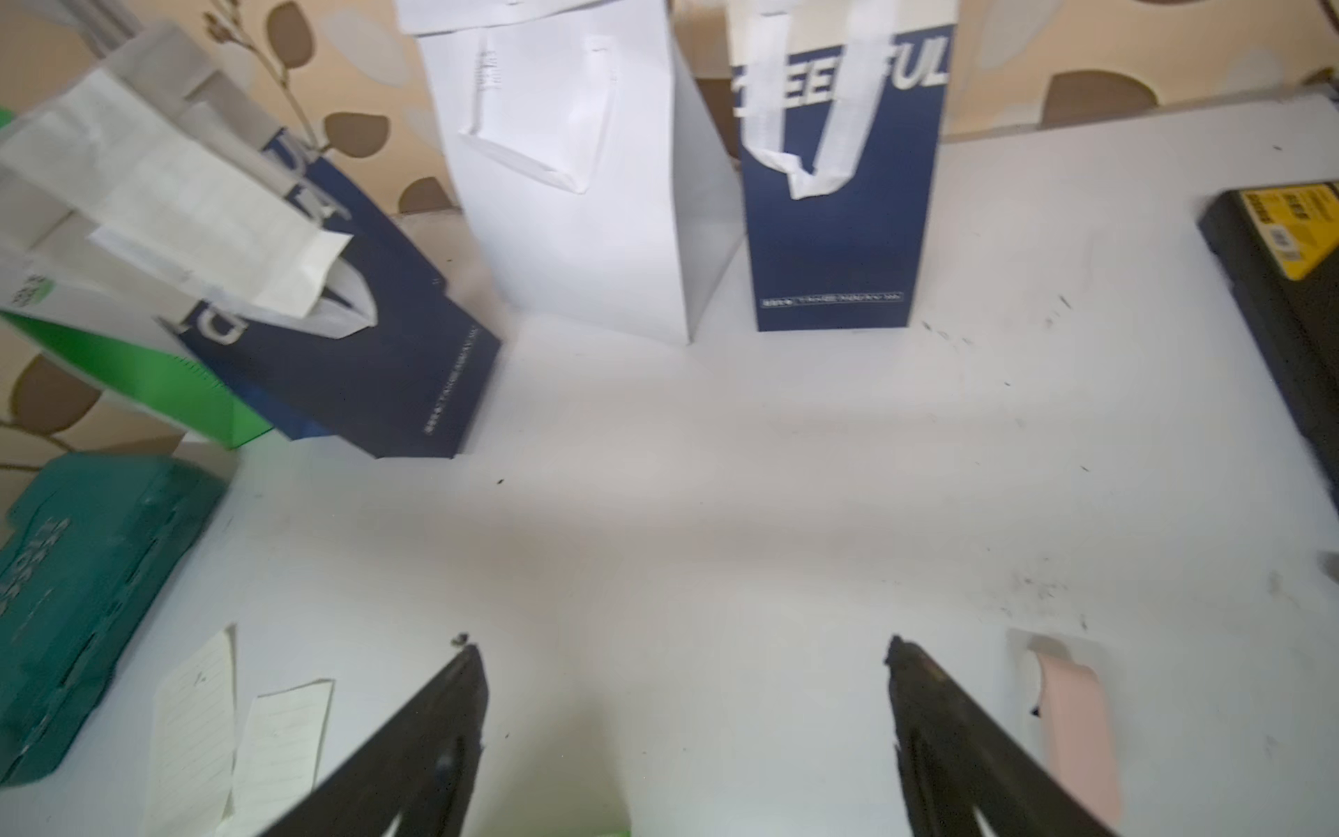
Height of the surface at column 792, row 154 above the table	14.1 cm.
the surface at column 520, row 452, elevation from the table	0.0 cm.
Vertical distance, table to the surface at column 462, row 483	0.0 cm.
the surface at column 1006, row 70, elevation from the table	4.4 cm.
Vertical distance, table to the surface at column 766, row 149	14.6 cm.
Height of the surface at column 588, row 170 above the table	14.1 cm.
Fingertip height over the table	22.4 cm.
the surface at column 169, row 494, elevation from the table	4.3 cm.
